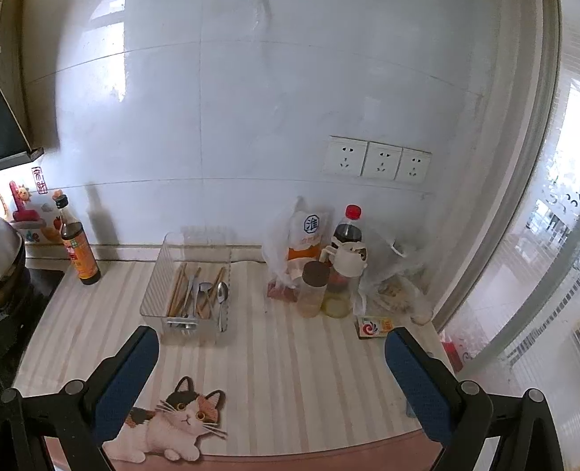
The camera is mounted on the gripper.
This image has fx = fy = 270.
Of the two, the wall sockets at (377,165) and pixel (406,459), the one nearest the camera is pixel (406,459).
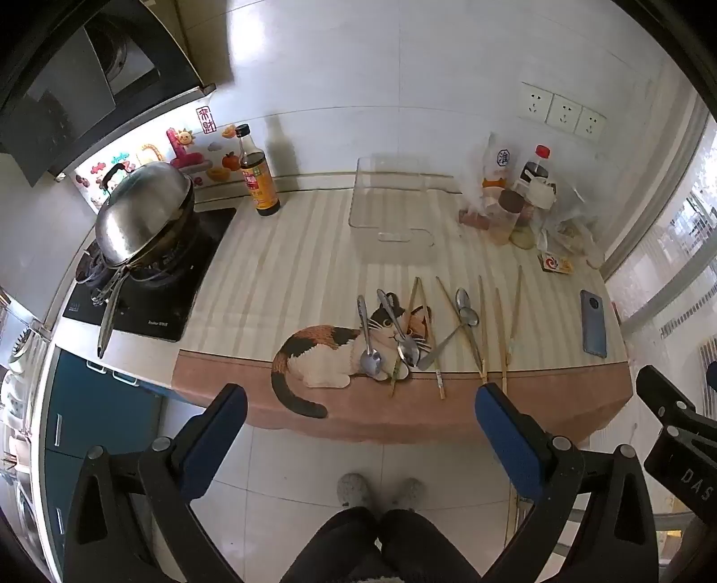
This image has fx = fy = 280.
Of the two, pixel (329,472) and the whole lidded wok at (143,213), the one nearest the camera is the whole lidded wok at (143,213).
